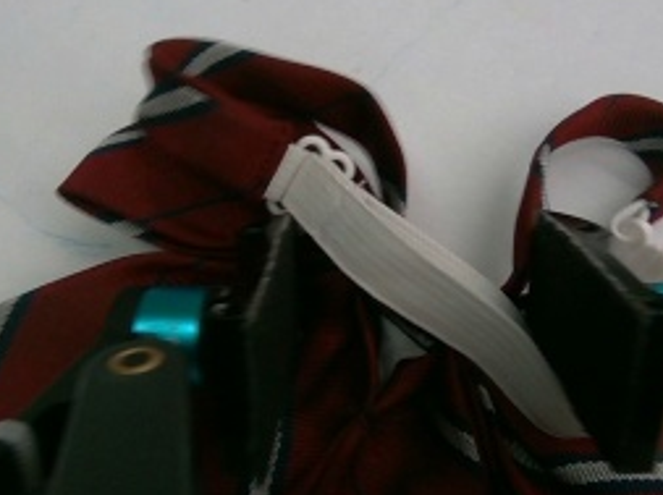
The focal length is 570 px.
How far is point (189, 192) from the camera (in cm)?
9.7
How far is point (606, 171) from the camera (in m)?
0.137
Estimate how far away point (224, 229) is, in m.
0.096
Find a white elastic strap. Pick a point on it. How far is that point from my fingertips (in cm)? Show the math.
Where the fingertips would meet: pixel (400, 270), depth ≈ 11.2 cm
White elastic strap: pixel (407, 271), depth ≈ 8.5 cm
Ahead = object depth - fingertip depth = 8.5 - 11.2 = -2.7 cm
Right of the fingertips ≈ -0.1 cm
Down from the fingertips ≈ -0.2 cm
Total distance = √(ahead² + right² + down²) = √((-2.7)² + (-0.1)² + (-0.2)²) = 2.7 cm
